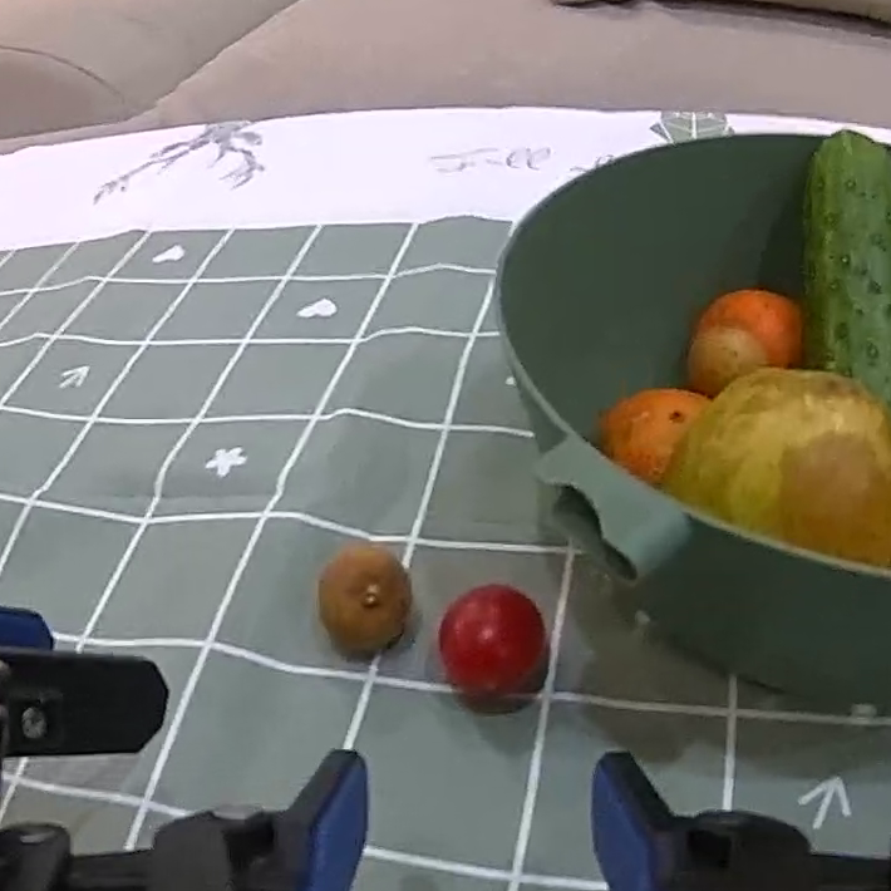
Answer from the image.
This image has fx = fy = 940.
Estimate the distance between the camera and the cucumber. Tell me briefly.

Somewhere near 24.9 centimeters.

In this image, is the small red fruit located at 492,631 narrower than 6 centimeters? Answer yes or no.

Yes

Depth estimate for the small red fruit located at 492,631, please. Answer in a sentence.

The small red fruit located at 492,631 sits about 23.2 centimeters away.

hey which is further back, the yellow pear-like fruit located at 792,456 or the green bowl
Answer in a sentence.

That would be the green bowl.

